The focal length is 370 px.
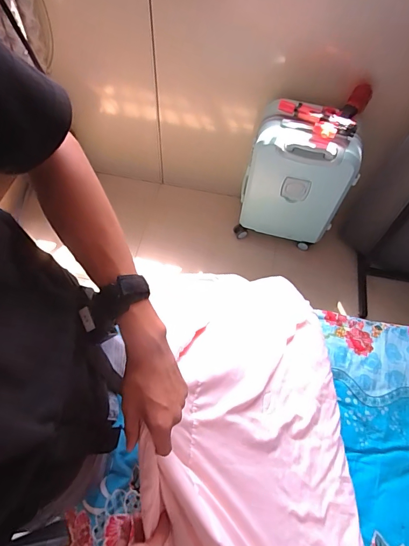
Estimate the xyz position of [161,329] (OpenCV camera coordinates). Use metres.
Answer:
(-0.050, 0.065, 0.429)

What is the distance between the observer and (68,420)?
0.383 m

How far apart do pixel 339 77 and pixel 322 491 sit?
4.485ft

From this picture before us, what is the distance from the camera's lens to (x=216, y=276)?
1082 millimetres

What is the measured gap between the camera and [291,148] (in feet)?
3.793

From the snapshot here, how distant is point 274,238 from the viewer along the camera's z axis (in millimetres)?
1575

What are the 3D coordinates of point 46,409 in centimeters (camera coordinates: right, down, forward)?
(-14.8, 12.7, 34.8)

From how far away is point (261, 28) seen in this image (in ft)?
4.835

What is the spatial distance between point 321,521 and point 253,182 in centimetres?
102.4

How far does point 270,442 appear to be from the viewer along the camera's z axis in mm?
684

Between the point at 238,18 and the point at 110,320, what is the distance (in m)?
1.534

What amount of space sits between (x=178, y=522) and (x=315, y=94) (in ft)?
5.233

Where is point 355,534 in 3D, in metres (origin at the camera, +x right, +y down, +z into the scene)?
(0.306, 0.529, 0.754)

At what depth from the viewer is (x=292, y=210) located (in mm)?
1372

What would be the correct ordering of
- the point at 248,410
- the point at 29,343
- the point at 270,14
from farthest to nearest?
the point at 270,14
the point at 248,410
the point at 29,343

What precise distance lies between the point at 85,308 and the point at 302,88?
1.531 m

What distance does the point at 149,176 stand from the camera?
5.596 feet

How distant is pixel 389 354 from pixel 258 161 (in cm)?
71.5

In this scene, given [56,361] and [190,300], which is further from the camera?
[190,300]

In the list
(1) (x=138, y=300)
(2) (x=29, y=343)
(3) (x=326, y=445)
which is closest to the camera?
(2) (x=29, y=343)

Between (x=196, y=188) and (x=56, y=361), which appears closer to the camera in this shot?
(x=56, y=361)

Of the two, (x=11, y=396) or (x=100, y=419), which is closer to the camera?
(x=11, y=396)

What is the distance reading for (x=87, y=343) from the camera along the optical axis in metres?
0.435
